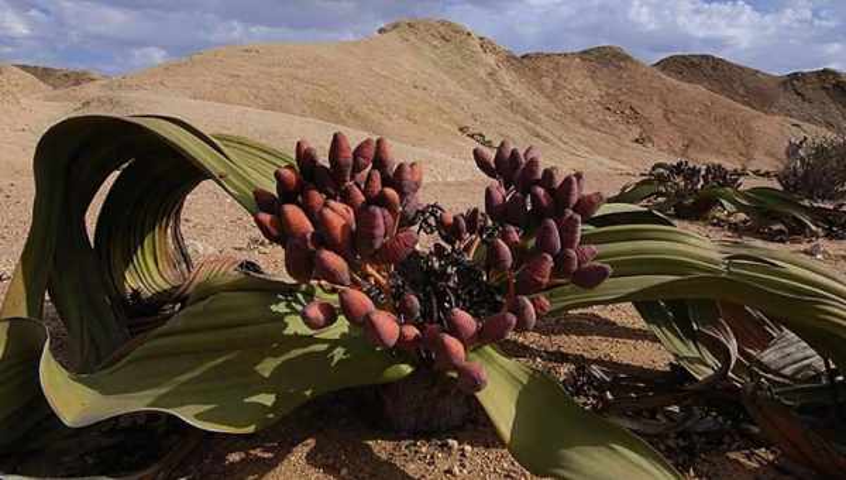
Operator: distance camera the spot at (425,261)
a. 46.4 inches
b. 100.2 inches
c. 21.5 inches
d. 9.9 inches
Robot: a. 46.4 inches
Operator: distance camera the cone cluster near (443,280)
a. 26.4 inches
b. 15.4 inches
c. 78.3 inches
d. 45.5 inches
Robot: d. 45.5 inches
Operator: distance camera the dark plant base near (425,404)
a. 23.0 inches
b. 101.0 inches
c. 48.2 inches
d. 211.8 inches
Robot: c. 48.2 inches
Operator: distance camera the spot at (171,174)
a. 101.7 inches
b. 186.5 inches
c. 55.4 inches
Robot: c. 55.4 inches
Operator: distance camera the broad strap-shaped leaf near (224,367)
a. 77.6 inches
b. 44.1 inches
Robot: b. 44.1 inches
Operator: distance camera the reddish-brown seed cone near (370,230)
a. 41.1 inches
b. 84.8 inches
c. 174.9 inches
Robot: a. 41.1 inches
